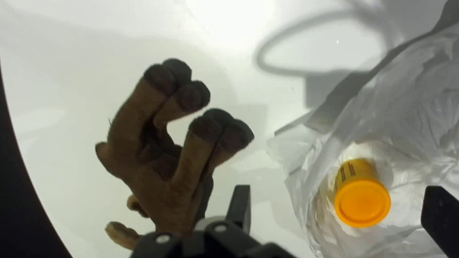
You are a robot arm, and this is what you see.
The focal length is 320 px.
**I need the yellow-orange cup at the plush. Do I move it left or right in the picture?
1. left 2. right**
1

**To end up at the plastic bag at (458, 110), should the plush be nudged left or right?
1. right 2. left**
1

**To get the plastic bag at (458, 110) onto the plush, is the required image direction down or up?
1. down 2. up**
1

